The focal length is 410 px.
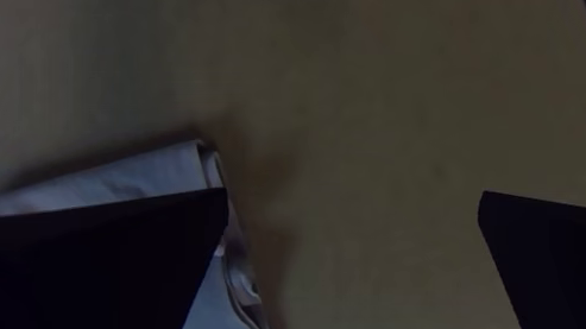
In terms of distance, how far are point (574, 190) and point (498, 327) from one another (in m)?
0.10

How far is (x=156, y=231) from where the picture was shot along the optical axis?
0.265 ft

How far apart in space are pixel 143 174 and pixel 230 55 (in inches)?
3.71

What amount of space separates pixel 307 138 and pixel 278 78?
0.04m

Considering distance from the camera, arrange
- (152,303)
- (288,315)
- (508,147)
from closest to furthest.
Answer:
(152,303), (508,147), (288,315)

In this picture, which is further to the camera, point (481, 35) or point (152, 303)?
point (481, 35)

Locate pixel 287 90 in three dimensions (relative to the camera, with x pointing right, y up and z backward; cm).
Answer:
(-0.4, 4.5, -24.6)

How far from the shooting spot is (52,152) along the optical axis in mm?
273

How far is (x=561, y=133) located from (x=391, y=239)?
12.9cm

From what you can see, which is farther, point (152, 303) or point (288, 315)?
point (288, 315)

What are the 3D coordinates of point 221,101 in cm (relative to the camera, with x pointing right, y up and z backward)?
(-4.5, 3.8, -25.2)

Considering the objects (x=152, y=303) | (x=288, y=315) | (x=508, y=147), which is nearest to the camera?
(x=152, y=303)

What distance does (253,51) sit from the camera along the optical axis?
24.8 centimetres

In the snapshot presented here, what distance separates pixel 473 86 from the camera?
9.03 inches

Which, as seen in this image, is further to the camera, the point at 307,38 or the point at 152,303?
the point at 307,38

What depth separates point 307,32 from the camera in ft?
0.80

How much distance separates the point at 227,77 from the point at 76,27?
0.14m

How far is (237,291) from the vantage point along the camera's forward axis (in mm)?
248

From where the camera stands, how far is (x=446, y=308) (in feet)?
0.77

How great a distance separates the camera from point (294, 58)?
0.803 ft

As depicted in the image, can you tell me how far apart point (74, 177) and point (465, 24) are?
0.28 metres

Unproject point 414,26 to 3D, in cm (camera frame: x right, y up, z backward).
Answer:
(7.4, 8.5, -23.4)

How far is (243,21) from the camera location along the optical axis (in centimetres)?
24.9
